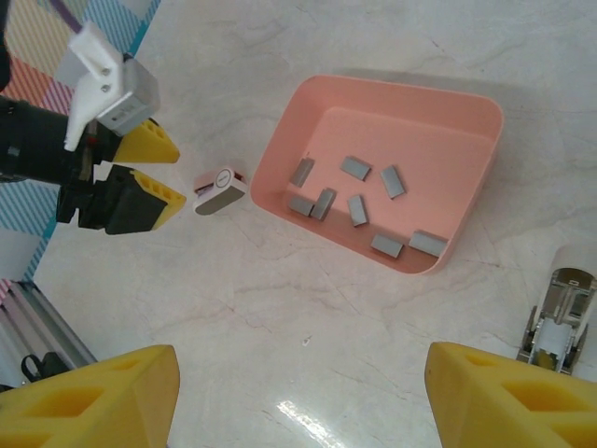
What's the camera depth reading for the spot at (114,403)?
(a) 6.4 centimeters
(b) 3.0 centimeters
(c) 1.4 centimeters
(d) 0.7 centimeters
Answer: (a) 6.4 centimeters
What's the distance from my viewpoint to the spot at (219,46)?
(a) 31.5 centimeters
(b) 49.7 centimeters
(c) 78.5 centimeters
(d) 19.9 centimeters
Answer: (b) 49.7 centimeters
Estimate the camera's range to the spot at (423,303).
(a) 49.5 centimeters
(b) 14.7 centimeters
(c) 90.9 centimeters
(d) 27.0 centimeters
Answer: (d) 27.0 centimeters
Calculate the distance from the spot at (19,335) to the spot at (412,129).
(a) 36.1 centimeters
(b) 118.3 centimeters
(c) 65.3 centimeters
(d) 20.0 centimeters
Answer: (c) 65.3 centimeters
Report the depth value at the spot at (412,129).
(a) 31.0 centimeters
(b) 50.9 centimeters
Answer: (a) 31.0 centimeters
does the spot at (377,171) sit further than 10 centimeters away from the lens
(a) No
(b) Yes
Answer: (b) Yes
